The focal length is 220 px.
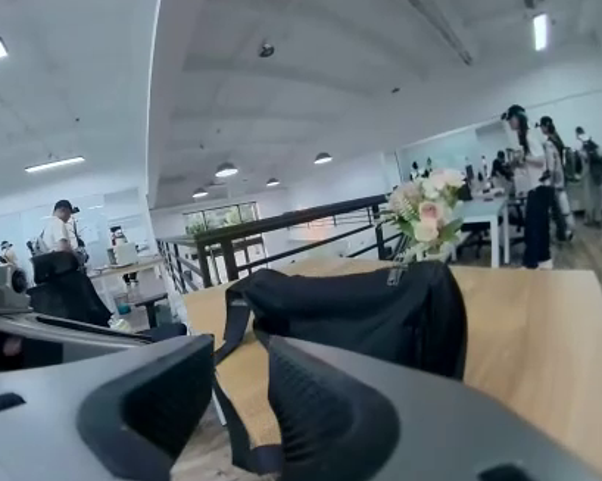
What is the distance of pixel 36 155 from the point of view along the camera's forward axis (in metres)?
2.346

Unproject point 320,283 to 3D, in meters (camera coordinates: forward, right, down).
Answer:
(0.379, 0.033, 0.071)

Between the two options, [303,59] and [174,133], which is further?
[174,133]

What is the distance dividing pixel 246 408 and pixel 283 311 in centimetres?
19.1

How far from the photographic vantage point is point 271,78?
11.736 feet

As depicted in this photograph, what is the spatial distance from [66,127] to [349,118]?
6.737 metres

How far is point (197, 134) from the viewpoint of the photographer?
4.450m

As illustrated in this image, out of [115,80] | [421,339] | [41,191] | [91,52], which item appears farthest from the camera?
[41,191]

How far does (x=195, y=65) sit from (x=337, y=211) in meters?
3.238

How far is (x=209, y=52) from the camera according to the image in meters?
2.467

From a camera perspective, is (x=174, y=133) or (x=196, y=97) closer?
(x=196, y=97)

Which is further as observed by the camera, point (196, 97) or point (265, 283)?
point (196, 97)

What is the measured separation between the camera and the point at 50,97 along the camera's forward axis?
1.607 metres

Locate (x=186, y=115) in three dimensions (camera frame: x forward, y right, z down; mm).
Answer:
(3727, -2239, -2621)

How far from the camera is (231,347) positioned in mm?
458

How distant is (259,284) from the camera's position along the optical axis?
486mm

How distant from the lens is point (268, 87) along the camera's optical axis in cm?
382.6

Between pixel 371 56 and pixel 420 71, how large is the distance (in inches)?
64.15

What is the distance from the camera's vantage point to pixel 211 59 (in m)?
2.629

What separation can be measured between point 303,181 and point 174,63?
19.121 ft

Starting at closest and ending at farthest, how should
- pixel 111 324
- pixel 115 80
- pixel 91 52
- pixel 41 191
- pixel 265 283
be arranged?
pixel 265 283 → pixel 111 324 → pixel 91 52 → pixel 115 80 → pixel 41 191

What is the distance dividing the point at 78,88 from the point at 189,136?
265.4cm

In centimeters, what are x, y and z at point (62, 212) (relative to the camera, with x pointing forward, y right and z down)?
(154.6, -262.1, -29.5)
